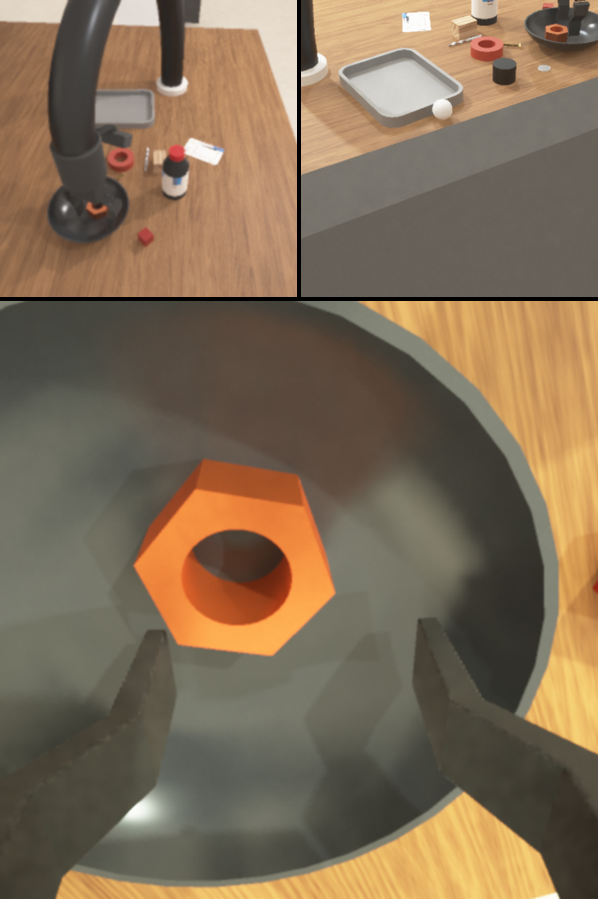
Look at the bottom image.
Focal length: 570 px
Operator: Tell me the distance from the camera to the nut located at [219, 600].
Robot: 14.0 centimeters.
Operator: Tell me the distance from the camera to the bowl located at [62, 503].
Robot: 13.5 centimeters.
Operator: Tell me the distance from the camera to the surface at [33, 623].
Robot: 14.9 centimeters.
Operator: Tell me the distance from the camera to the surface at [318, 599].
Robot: 13.0 centimeters.
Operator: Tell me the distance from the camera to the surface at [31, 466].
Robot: 12.5 centimeters.
